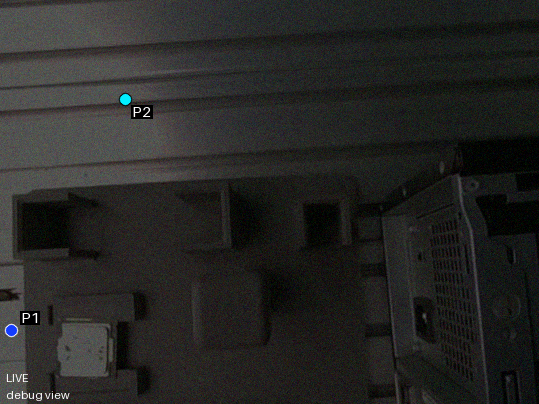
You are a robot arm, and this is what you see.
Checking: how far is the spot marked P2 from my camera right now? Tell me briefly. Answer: It's about 36.4 cm away.
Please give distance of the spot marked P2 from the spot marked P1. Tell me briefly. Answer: 17.1 cm or so.
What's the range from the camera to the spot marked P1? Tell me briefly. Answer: Around 34.9 cm.
